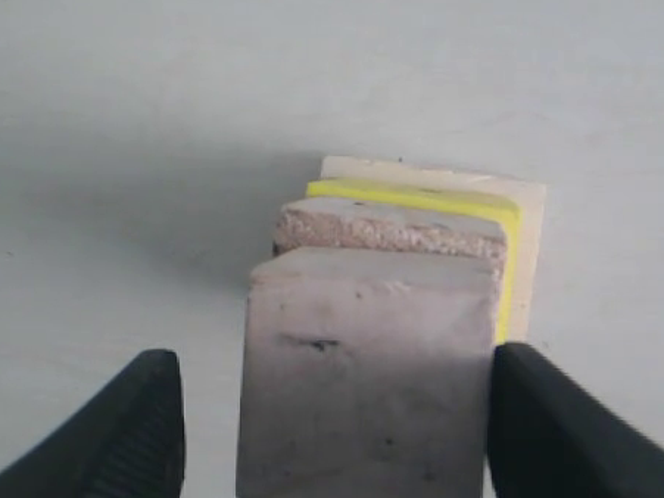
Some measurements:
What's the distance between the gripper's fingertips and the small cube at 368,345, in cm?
1.4 cm, roughly.
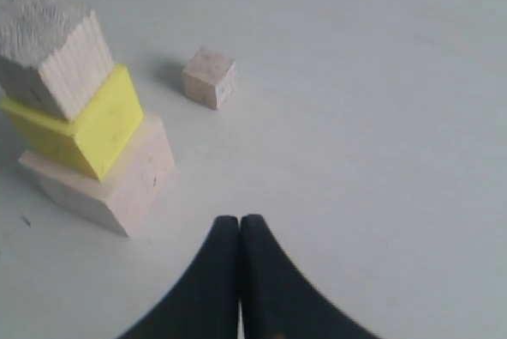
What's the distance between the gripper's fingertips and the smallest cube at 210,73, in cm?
30.7 cm, roughly.
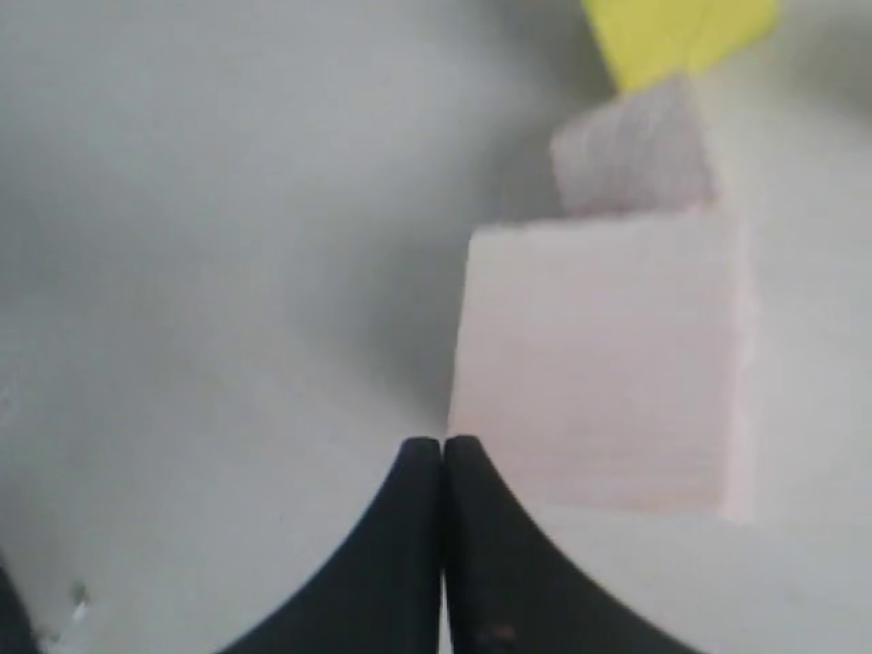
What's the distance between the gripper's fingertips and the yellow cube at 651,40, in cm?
20.4 cm, roughly.
